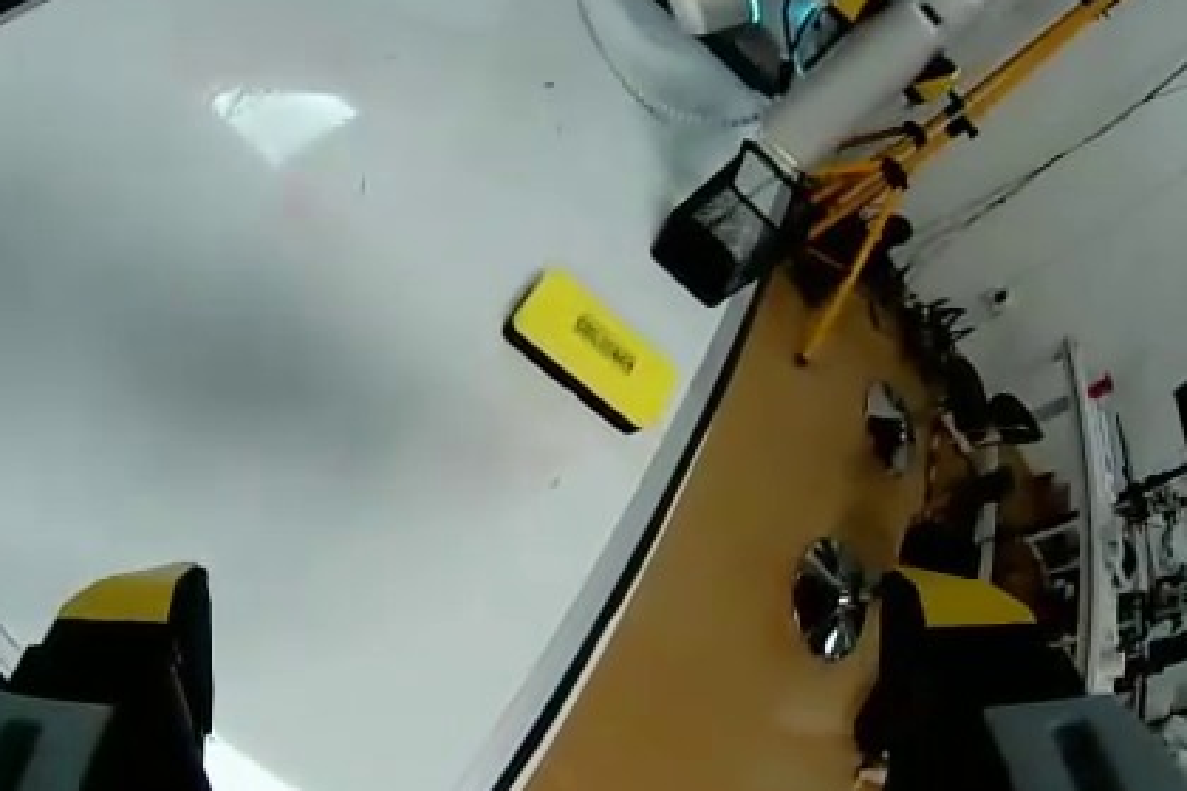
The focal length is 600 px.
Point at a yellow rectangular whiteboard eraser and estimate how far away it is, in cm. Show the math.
Pixel: (560, 323)
Edge pixels: (527, 297), (662, 412)
Size in the image = √((662 - 527)² + (412 - 297)²) = 177 px
True size ≈ 11.1 cm
Distance from the camera = focal length · true size / size in the image = 600 · 11.1 / 177 = 37.6 cm
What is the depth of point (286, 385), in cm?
28.3
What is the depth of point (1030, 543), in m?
2.312
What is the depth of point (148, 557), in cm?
21.2
